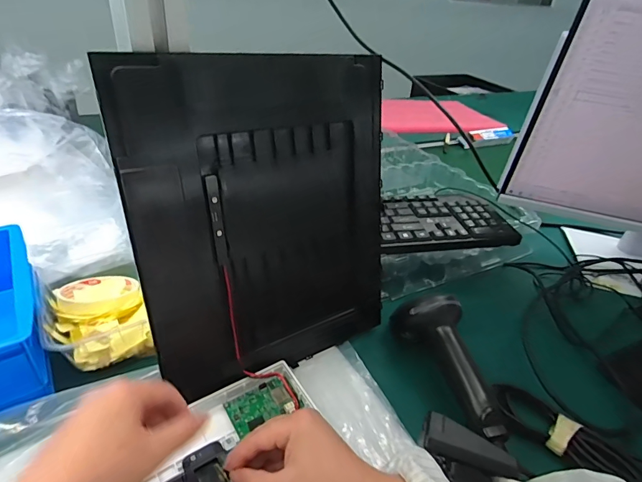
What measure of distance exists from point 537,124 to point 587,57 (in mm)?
92

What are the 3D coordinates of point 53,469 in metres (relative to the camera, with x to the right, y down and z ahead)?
(-0.132, 0.113, 0.196)

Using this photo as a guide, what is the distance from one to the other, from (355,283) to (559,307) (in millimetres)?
304

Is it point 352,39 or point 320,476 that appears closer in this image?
point 320,476

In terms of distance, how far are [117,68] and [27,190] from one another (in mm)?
462

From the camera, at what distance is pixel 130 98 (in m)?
0.260

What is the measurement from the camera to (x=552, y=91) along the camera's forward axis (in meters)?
0.483

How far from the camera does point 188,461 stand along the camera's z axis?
32.0cm

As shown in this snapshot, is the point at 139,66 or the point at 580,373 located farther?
the point at 580,373

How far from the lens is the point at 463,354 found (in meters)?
0.401

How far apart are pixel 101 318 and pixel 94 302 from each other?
0.116 ft

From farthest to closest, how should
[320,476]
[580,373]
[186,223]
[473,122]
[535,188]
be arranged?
[473,122] > [535,188] > [580,373] > [186,223] > [320,476]

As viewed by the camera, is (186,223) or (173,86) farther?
(186,223)

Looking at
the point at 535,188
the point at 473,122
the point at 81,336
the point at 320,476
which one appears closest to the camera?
the point at 320,476

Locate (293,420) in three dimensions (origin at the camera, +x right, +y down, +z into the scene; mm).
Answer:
(-20, 127, 281)

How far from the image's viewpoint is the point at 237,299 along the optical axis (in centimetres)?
35.6

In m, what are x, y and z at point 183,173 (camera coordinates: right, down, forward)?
(-0.101, -0.050, 0.290)

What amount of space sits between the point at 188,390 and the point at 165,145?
19.9 cm

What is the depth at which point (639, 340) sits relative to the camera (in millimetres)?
501

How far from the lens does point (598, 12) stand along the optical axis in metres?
0.424

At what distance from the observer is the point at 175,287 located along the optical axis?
1.004ft

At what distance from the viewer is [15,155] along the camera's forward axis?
60.2 centimetres

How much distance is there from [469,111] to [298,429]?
1.185 meters
